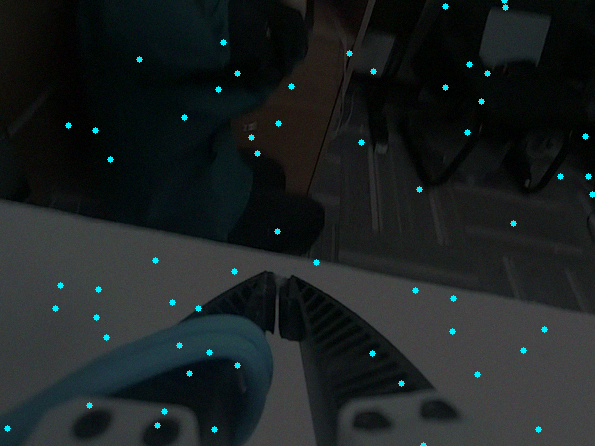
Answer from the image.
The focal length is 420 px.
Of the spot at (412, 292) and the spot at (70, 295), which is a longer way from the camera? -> the spot at (412, 292)
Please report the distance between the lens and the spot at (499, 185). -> about 72in
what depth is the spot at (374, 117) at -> about 79in
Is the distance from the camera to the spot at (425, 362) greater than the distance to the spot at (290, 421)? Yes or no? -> yes
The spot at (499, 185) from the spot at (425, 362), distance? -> about 66in
